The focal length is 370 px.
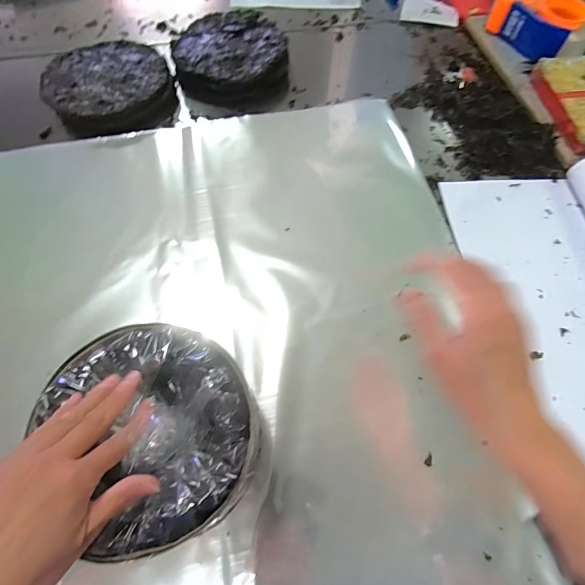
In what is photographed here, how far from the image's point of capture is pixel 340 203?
21.92 inches

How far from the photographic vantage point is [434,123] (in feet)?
2.07

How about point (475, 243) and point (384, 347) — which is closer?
point (384, 347)

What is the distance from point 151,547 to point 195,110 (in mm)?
632

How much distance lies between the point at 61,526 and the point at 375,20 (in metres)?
0.95

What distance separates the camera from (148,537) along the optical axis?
274 mm

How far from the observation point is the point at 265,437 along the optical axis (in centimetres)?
40.6

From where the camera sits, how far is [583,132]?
0.55 metres

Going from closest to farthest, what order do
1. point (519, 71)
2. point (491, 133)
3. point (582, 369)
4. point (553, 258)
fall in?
point (582, 369)
point (553, 258)
point (491, 133)
point (519, 71)

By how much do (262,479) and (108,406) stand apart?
0.18m

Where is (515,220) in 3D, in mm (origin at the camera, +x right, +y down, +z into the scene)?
(322, -104, 539)

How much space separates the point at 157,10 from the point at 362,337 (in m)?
0.82

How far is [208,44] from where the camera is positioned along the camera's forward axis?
26.42 inches

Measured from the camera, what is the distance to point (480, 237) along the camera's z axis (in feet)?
1.71

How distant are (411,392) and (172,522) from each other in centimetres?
28.6

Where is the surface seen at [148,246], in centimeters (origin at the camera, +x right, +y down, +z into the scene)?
(-19.8, -6.4, 51.4)

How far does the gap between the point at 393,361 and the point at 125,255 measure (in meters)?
0.38

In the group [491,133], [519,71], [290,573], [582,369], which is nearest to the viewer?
[290,573]

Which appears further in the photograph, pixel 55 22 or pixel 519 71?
pixel 55 22

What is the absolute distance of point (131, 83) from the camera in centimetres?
63.2

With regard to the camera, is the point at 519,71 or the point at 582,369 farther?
the point at 519,71

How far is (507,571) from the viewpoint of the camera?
1.225 ft

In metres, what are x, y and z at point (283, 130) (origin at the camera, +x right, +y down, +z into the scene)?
(-0.016, -0.267, 0.617)
